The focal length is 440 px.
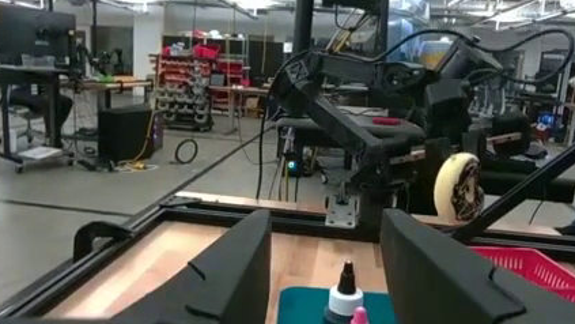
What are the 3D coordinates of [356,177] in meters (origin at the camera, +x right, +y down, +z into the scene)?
(0.112, 0.025, 0.717)

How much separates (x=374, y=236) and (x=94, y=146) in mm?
4385

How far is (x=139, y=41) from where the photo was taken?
17.901 ft

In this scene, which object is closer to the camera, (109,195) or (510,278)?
(510,278)

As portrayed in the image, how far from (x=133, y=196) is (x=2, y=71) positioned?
1636 mm

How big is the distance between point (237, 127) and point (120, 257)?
5.229 metres

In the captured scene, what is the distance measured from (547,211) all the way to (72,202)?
317.2cm

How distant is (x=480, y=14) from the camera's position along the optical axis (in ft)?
15.735

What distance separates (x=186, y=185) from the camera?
3.861 metres

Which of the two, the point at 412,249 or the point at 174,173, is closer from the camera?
the point at 412,249

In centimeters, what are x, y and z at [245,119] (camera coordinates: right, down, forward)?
(-55.8, -56.9, 582.3)

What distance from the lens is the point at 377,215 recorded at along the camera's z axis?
72.8 cm

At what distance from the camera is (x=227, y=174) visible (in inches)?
168.49

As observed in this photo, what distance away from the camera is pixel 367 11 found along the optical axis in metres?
1.244

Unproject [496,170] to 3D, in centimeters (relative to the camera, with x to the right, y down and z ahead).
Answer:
(48.8, 2.0, 102.4)

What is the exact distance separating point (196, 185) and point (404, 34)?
306.6 cm

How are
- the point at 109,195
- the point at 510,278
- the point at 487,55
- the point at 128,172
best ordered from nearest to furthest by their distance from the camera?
the point at 510,278 → the point at 487,55 → the point at 109,195 → the point at 128,172

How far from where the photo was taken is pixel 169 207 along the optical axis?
0.782m

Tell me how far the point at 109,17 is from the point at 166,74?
960 mm

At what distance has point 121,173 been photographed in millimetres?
4141

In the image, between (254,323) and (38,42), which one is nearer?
(254,323)

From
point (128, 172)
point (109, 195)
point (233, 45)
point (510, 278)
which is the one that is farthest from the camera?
point (233, 45)

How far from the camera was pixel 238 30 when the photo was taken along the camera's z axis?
543.0 cm
